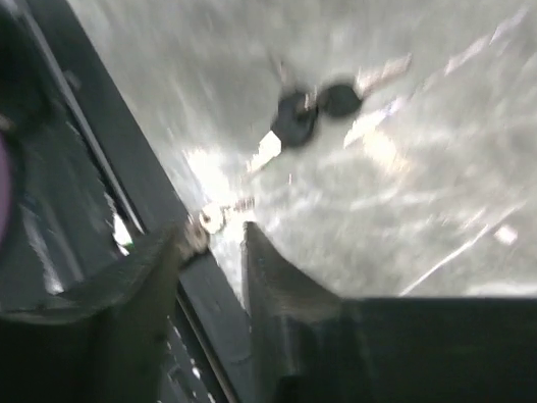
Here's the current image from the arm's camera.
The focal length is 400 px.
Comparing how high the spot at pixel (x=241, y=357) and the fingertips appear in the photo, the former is lower.
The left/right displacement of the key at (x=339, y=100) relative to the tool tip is 7.1 centimetres to the right.
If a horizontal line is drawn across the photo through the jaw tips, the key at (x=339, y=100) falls above it.
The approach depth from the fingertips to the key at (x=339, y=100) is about 10.1 centimetres.
